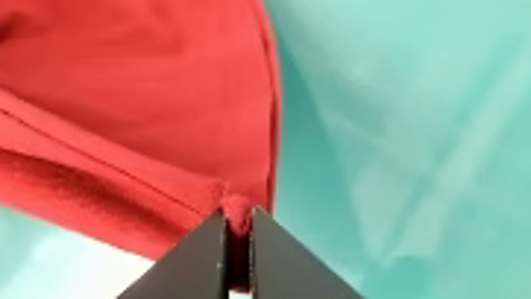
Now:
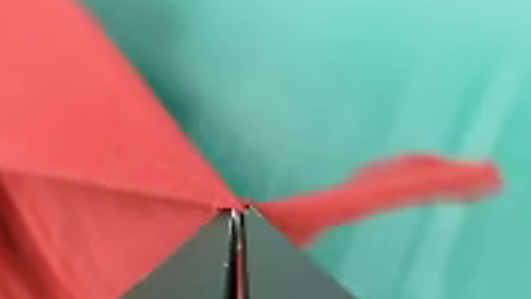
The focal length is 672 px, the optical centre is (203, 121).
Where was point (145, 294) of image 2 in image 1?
on the gripper
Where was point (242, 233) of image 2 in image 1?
on the gripper
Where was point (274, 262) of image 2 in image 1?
on the gripper
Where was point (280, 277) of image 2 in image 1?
on the gripper
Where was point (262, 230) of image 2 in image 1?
on the gripper
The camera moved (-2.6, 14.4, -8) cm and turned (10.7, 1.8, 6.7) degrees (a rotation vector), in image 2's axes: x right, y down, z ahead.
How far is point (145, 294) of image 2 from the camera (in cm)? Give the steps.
Match in image 1: it moves with the camera, so can't triangulate
Depth ≈ 11.6 cm
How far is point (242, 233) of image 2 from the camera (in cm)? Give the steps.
Match in image 1: it moves with the camera, so can't triangulate
Depth ≈ 14.7 cm
